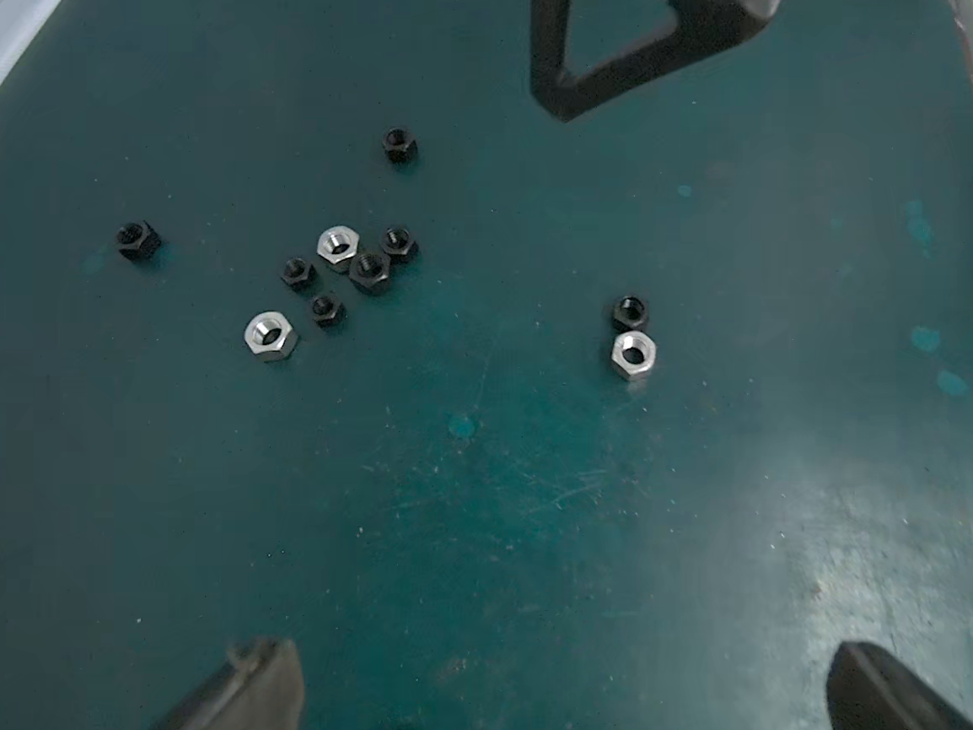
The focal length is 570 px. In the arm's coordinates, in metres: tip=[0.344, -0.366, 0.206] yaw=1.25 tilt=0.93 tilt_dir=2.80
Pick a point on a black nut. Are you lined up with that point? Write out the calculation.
Black nut: at (137, 237)
Spot straight below the gripper: (555, 661)
Offset right in the picture ≈ -0.256 m
Offset up in the picture ≈ 0.215 m
Picture right, in the arm's axes = (cos(yaw), sin(yaw)) = (cos(1.25), sin(1.25)) = (0.315, 0.949)
Picture up, in the arm's axes = (-sin(yaw), cos(yaw)) = (-0.949, 0.315)
Move = offset right × picture right + offset up × picture up = -0.256 × (0.315, 0.949) + 0.215 × (-0.949, 0.315) = (-0.285, -0.175) m
Goal = tip + move = (0.344, -0.366) + (-0.285, -0.175) = (0.059, -0.541) m
Length of the move = √((-0.285)² + (-0.175)²) = 0.334 m
Lined up (within 0.02 m)? 0.334 ≥ 0.02, so no
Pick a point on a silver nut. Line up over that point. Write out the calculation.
Silver nut: at (271, 339)
Spot straight below the gripper: (555, 661)
Offset right in the picture ≈ -0.163 m
Offset up in the picture ≈ 0.154 m
Picture right, in the arm's axes = (cos(yaw), sin(yaw)) = (cos(1.25), sin(1.25)) = (0.315, 0.949)
Picture up, in the arm's axes = (-sin(yaw), cos(yaw)) = (-0.949, 0.315)
Move = offset right × picture right + offset up × picture up = -0.163 × (0.315, 0.949) + 0.154 × (-0.949, 0.315) = (-0.197, -0.106) m
Goal = tip + move = (0.344, -0.366) + (-0.197, -0.106) = (0.147, -0.472) m
Length of the move = √((-0.197)² + (-0.106)²) = 0.224 m
Lined up before moving (within 0.02 m)? 0.224 ≥ 0.02, so no
